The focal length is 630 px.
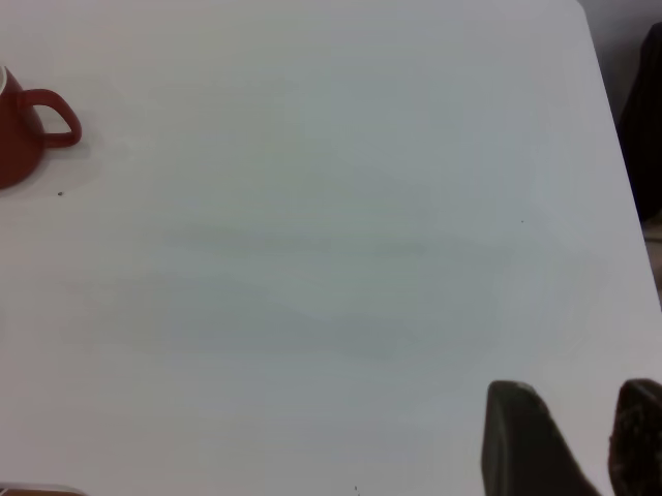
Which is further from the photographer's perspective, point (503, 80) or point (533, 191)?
point (503, 80)

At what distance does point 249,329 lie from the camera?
0.49 meters

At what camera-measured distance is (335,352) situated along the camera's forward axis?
1.584 feet

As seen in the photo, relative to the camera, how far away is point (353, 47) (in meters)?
0.65

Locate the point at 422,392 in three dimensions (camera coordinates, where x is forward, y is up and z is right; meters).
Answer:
(0.471, -0.104, 0.073)

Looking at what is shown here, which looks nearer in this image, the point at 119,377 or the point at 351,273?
the point at 119,377

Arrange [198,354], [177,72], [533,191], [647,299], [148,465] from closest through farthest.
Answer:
[148,465], [198,354], [647,299], [533,191], [177,72]

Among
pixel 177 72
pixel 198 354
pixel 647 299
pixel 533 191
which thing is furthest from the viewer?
pixel 177 72

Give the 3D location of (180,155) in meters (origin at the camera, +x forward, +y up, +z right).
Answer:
(0.570, 0.089, -0.131)

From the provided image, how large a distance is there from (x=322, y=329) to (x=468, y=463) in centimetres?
14.3

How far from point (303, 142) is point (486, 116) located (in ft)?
0.59

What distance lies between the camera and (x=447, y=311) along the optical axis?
0.51 m

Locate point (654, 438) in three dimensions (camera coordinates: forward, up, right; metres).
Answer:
(0.112, -0.033, 0.058)

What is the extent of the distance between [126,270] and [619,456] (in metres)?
0.44

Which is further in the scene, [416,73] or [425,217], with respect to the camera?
[416,73]

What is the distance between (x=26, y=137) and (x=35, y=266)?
4.08 inches

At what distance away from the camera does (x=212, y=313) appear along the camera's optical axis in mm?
495

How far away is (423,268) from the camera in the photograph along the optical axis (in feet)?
1.72

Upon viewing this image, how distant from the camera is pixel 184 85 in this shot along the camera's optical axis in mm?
612

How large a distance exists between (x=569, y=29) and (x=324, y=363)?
462 millimetres

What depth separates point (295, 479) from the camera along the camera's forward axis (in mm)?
435

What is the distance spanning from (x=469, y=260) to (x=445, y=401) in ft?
0.41

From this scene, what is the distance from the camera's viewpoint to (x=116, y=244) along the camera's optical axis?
0.52 meters
